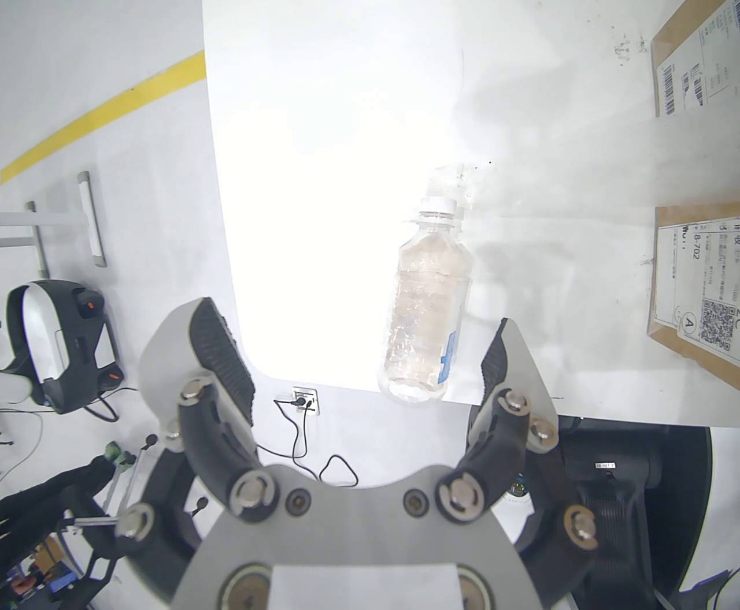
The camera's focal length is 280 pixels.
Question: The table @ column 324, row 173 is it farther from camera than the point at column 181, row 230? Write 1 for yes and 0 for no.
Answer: 0

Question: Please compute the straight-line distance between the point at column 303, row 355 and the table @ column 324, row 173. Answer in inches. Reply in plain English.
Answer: Roughly 8.4 in in a straight line.

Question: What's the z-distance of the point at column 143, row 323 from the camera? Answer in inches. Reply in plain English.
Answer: The point at column 143, row 323 sits about 54.6 in away.

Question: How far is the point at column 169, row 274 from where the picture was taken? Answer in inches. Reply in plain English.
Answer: Close to 49.0 in.

